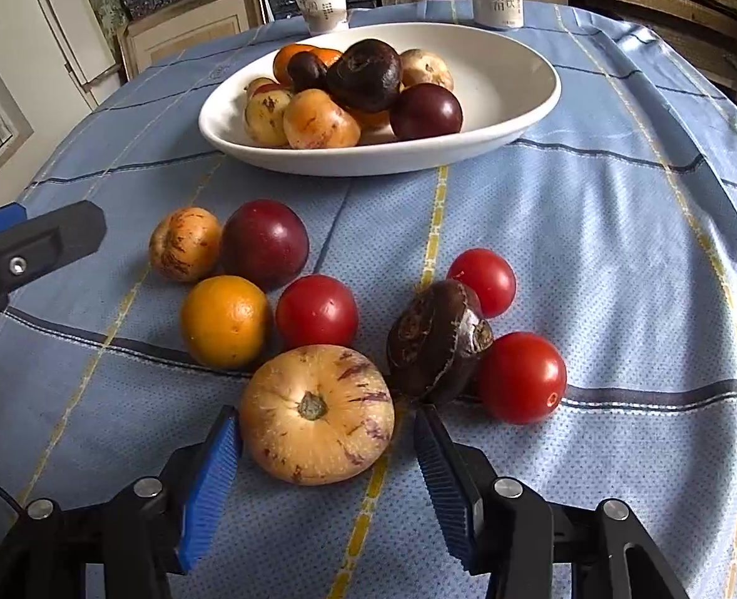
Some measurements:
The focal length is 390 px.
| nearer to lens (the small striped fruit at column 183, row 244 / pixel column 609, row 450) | Pixel column 609, row 450. |
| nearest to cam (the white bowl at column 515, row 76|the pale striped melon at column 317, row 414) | The pale striped melon. |
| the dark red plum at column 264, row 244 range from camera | 150 mm. |
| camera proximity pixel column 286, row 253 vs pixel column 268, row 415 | Pixel column 268, row 415. |
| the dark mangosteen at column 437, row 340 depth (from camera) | 112 mm. |
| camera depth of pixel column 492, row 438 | 118 mm. |
